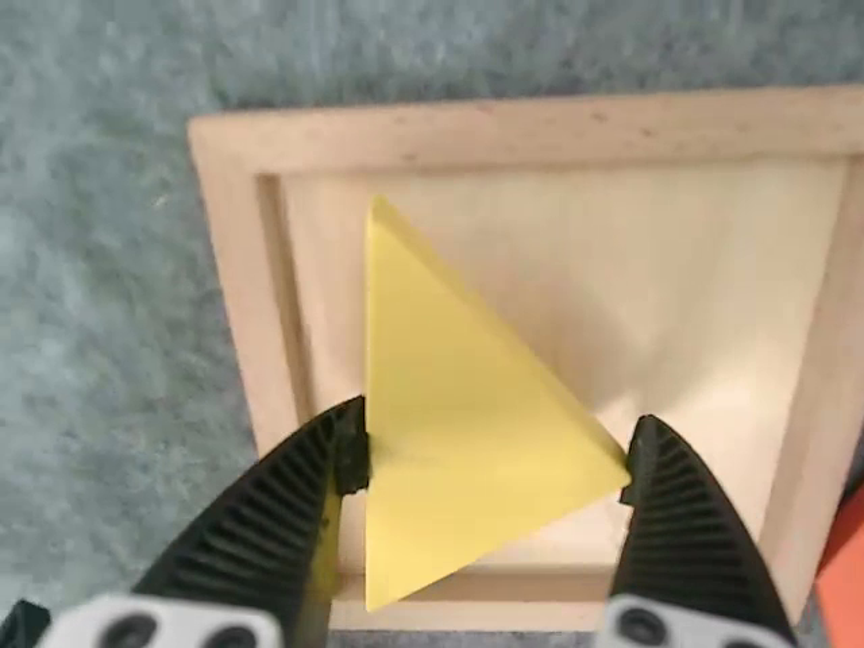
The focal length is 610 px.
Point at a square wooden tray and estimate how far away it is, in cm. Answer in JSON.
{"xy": [231, 269], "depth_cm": 11.1}
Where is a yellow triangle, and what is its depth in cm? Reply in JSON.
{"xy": [447, 434], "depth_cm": 11.0}
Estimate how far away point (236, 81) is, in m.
0.107
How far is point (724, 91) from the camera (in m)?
0.100
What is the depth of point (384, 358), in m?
0.105
